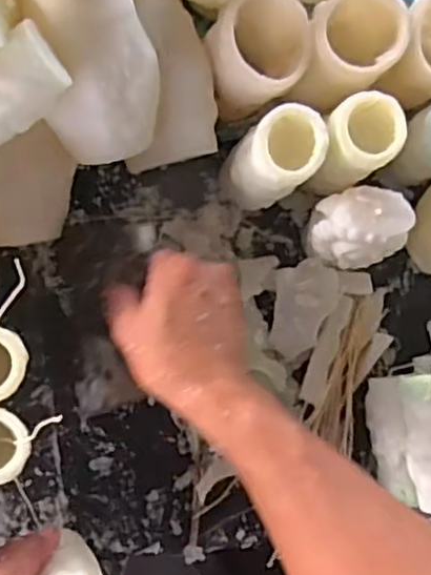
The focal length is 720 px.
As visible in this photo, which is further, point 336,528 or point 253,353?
point 253,353

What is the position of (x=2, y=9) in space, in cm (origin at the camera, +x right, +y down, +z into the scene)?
(-13.1, -17.0, 43.9)

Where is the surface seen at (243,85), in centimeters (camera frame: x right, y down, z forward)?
(1.9, -14.0, 51.2)

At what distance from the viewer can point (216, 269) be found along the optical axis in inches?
18.55

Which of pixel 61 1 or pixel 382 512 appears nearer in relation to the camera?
pixel 382 512

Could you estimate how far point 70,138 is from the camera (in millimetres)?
487

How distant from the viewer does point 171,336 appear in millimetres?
440

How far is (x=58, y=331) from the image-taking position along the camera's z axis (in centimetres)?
54.7

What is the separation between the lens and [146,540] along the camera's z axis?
1.765 feet

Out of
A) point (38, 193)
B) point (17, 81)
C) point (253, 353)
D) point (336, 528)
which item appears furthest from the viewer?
point (253, 353)

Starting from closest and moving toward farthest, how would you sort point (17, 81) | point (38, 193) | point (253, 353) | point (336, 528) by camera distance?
point (336, 528) < point (17, 81) < point (38, 193) < point (253, 353)

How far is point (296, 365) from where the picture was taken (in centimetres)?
57.6

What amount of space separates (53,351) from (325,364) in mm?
214

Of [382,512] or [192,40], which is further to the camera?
[192,40]

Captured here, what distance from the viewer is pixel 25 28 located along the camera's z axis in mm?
423

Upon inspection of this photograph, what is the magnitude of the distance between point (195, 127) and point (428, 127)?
163 millimetres

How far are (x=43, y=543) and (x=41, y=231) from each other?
21.8 cm

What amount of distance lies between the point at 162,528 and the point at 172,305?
0.654ft

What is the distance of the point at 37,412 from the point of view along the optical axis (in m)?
0.53

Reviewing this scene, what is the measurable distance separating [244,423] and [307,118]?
208 mm

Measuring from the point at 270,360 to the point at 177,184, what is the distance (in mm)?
157

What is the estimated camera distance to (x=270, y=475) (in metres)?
0.40

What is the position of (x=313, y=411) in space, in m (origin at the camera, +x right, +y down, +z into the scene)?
(0.076, 0.098, 0.565)
